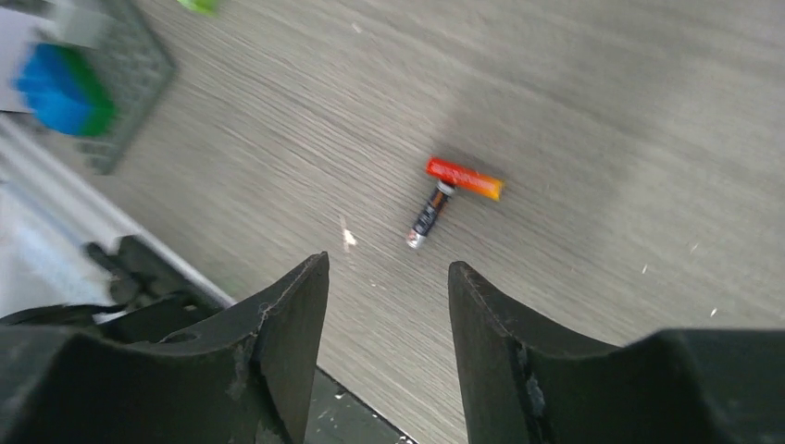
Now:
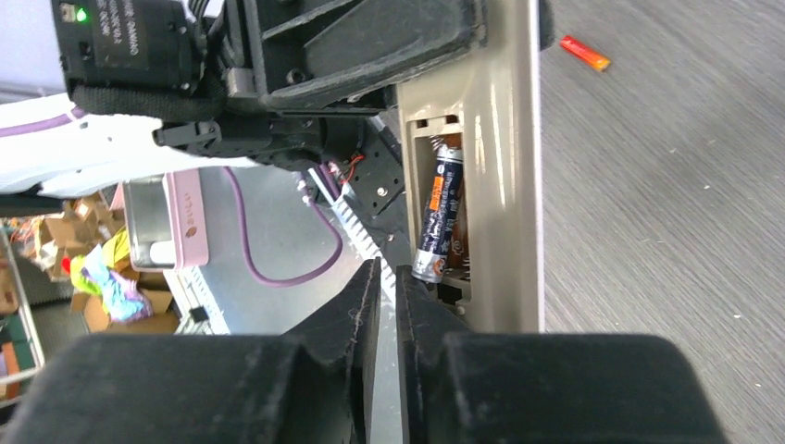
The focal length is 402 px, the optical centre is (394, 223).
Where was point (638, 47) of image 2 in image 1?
[541, 137]
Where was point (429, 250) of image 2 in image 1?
moved
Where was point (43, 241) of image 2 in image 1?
out of view
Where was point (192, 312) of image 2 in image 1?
out of view
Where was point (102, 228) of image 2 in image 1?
out of view
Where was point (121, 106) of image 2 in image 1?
moved
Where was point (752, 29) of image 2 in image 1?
[687, 85]
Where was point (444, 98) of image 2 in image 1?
moved
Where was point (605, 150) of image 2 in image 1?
[550, 285]
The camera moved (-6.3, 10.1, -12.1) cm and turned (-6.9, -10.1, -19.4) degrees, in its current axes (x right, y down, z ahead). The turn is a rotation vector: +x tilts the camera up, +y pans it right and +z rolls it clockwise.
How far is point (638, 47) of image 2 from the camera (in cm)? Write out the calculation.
Same point in image 1: (541, 137)
Lens distortion: small
With the camera's turn undone = (541, 137) rotated by (6.9, 10.1, 19.4) degrees = (665, 149)
Disparity in y = 149 - 47 = 102 px
Pixels from centre = 149 - 223 = -74 px
Depth = (focal length × move down - pixels from centre × move ahead) / disparity = (402 × 10.1 - (-74) × (-12.1)) / 102 = (4060.2 - 895.4) / 102 = 3164.8 / 102 = 31.0 cm
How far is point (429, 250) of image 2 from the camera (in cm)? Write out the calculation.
Same point in image 1: it moved, so can't triangulate
Estimated depth ≈ 13.1 cm
